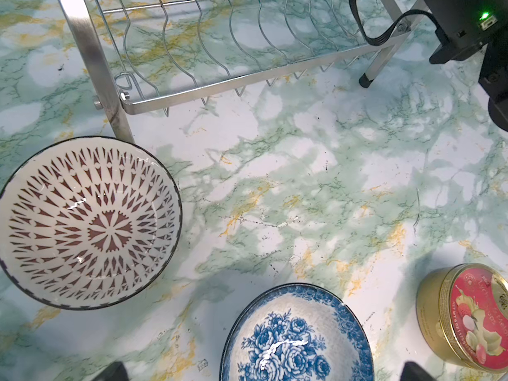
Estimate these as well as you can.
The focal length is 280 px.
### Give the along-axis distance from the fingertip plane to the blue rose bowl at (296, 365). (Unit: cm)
10.4 centimeters from the fingertips.

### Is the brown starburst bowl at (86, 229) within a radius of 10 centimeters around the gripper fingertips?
no

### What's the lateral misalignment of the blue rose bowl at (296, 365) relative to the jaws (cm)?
3.4 centimeters right or so.

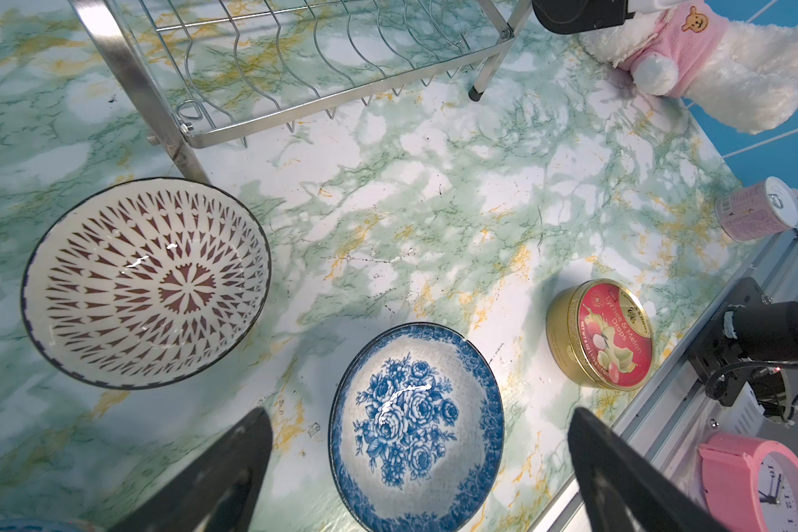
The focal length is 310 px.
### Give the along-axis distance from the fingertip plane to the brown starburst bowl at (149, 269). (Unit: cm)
11.9 centimeters from the fingertips.

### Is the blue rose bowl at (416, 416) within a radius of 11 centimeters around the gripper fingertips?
no

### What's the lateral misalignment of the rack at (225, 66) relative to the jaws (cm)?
18.0 centimeters left or so.

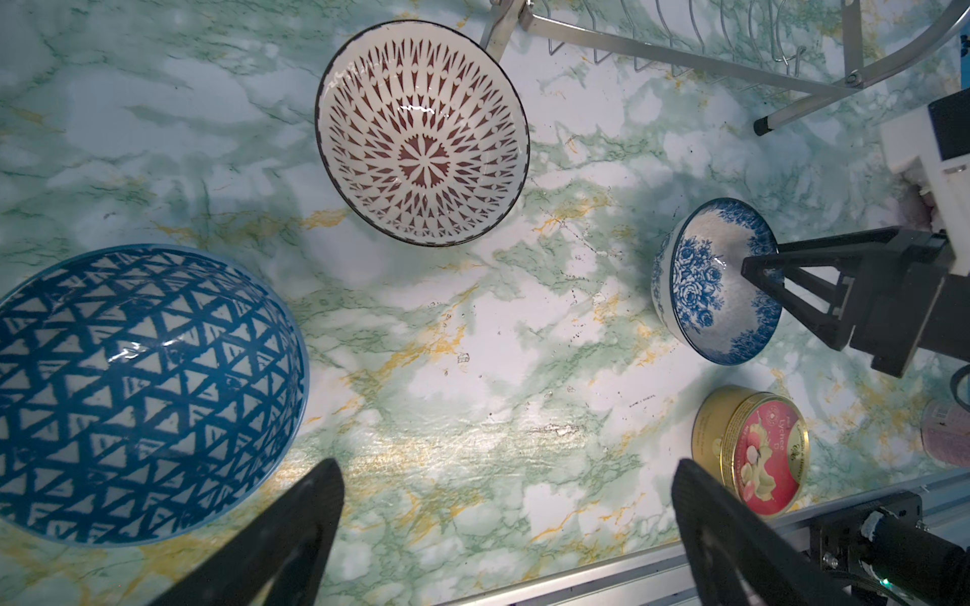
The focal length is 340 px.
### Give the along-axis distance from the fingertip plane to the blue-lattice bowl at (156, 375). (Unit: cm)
7.8 centimeters from the fingertips.

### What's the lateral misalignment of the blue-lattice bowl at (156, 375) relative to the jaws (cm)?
18.2 centimeters left or so.

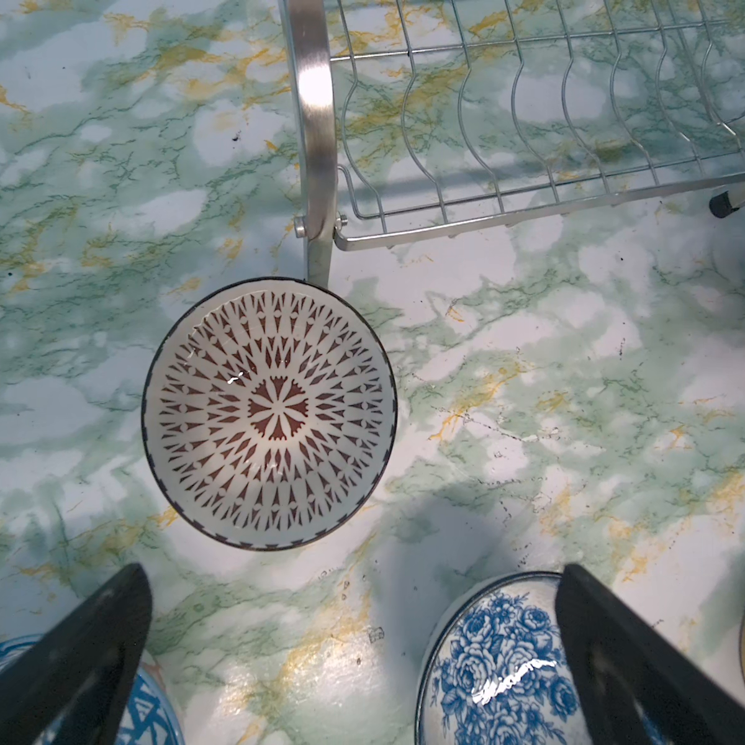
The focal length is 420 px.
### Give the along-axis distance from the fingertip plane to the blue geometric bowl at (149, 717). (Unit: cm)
2.5 centimeters from the fingertips.

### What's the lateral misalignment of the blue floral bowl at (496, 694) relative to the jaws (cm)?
8.3 centimeters right or so.

